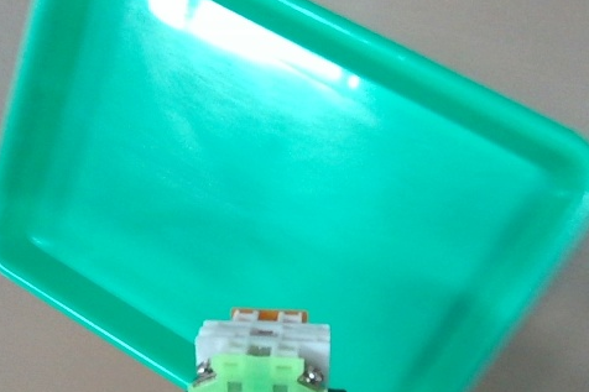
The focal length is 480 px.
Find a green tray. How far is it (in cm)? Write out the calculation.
Position in the image: (219, 147)
Edges: (16, 81), (514, 325)
Size in the image = √((514 − 16)² + (325 − 81)²) = 555 px
True size ≈ 34.3 cm
Distance = focal length × true size ÷ size in the image = 480 × 34.3 ÷ 555 = 29.7 cm
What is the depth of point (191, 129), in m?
0.30
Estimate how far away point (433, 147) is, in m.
0.27
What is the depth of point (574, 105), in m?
0.25
